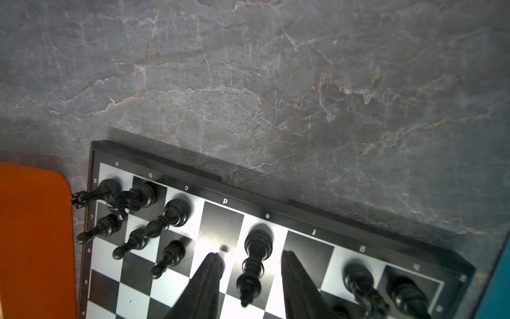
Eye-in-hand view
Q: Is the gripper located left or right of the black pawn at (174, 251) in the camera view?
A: right
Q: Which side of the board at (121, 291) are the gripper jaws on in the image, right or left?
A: right
